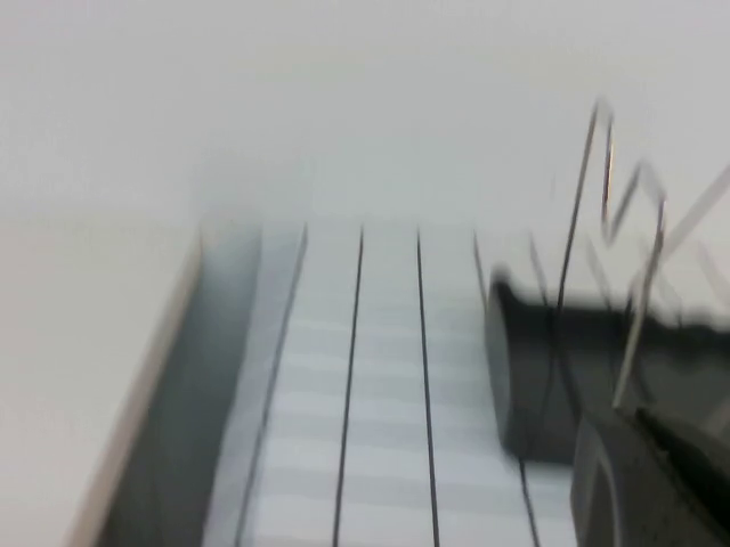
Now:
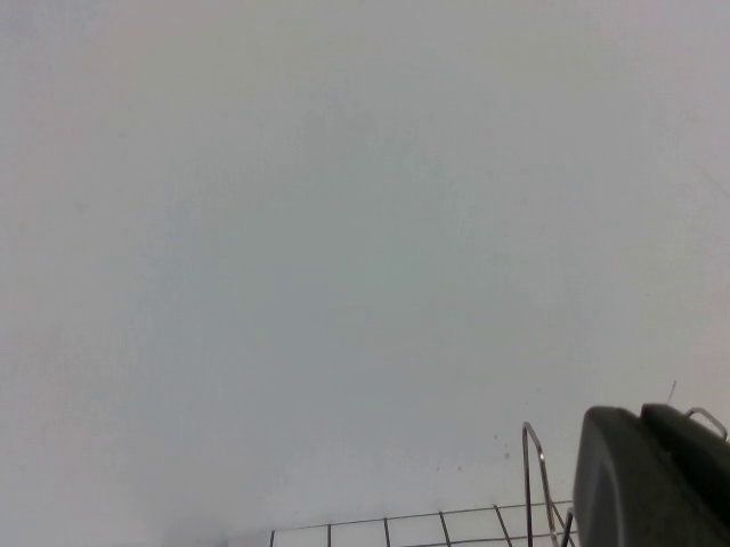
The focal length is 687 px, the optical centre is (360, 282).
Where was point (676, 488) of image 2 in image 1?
on the gripper
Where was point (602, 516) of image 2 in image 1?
on the gripper
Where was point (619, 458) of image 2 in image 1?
on the gripper
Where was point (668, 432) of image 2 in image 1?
on the gripper
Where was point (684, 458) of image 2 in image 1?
on the gripper
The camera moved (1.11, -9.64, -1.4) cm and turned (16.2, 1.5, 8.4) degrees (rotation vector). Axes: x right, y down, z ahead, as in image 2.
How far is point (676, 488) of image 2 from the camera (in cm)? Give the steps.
Same point in image 1: it moves with the camera, so can't triangulate
Depth by eye: about 8.3 cm
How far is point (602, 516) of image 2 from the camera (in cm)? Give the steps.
Same point in image 1: it moves with the camera, so can't triangulate
Depth by eye: about 9.7 cm
